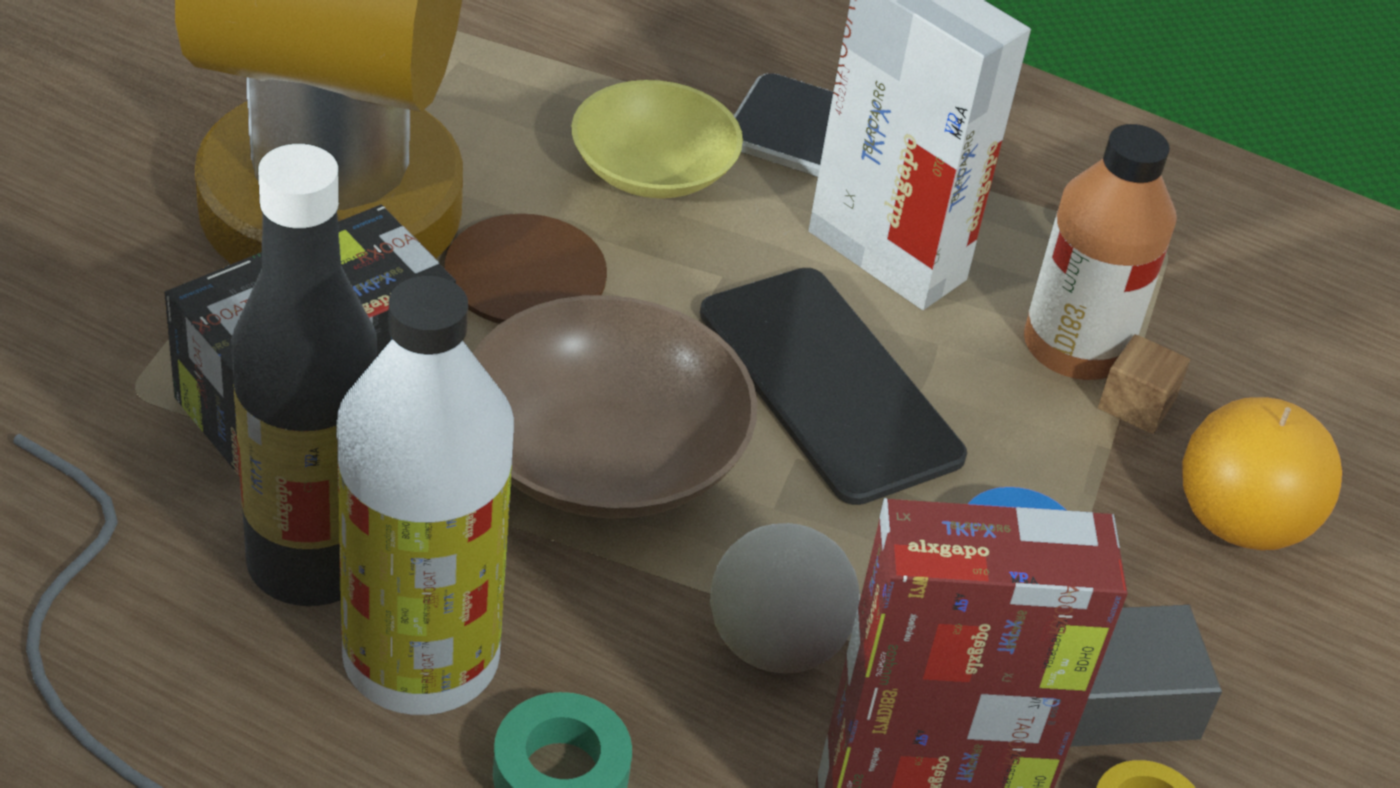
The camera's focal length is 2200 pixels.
how far apart the point at [721, 663] and the bottle located at [1103, 257]
Report lengths in inches. Format: JSON
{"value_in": 11.2}
What's the depth of the bottle located at [1103, 257] in this frame? Report lengths in inches. Format: JSON
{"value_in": 43.0}
Q: distance between the block located at [1143, 383] and the point at [871, 70]? Report lengths in inches. Format: JSON
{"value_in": 8.2}
What distance separates the block located at [1143, 383] from the camera? Report lengths in inches. Format: JSON
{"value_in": 43.6}
